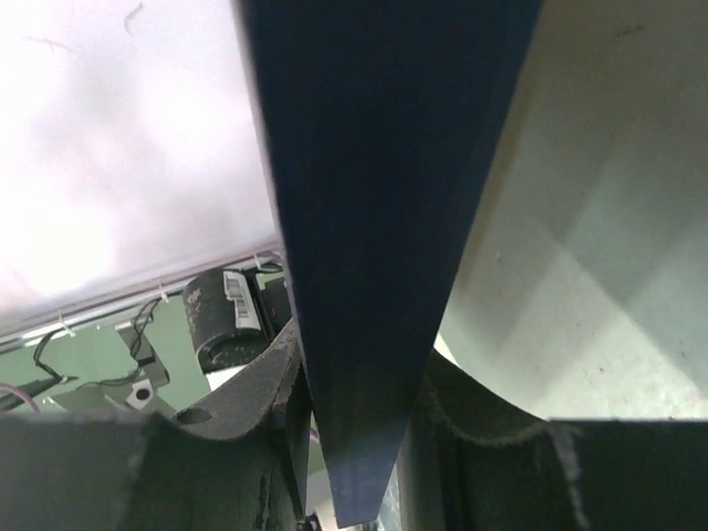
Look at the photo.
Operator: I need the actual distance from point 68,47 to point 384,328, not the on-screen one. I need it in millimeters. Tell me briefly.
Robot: The distance of point 68,47 from point 384,328 is about 595 millimeters.
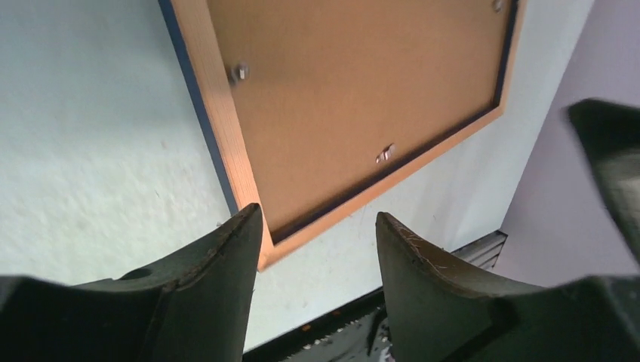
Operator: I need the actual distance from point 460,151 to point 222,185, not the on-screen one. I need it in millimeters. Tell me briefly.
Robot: The distance of point 460,151 from point 222,185 is about 300 millimeters.
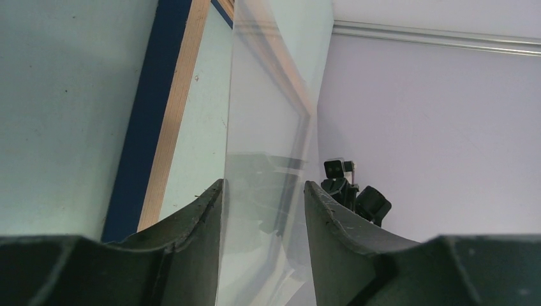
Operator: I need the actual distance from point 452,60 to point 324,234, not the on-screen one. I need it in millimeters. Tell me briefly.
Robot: The distance of point 452,60 from point 324,234 is about 776 millimeters.
